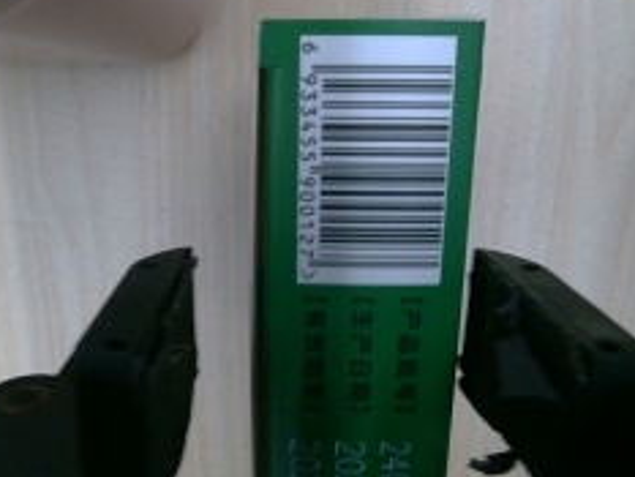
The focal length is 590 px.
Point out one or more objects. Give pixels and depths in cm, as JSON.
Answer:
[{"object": "small green box", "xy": [358, 347], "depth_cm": 9.8}]

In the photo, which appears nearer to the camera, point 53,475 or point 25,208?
point 53,475

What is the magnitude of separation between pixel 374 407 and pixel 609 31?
0.169 m

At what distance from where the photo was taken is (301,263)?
0.095 metres

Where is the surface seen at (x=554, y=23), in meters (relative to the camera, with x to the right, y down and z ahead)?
(0.079, -0.072, 0.206)

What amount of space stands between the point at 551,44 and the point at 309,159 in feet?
0.491

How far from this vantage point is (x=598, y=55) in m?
0.208

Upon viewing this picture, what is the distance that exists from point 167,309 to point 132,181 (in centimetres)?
14.5

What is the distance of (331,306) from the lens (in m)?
0.097

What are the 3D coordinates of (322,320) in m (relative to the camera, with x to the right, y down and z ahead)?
(0.001, 0.013, 0.097)

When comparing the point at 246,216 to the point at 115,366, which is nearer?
the point at 115,366

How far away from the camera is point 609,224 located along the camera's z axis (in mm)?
220

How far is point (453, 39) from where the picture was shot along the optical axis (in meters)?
0.079

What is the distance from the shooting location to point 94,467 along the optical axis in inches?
2.83

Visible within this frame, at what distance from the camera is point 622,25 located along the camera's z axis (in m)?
0.206

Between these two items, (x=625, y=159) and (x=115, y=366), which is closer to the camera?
(x=115, y=366)

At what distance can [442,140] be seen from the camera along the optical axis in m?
0.093

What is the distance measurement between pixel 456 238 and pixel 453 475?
0.190 metres
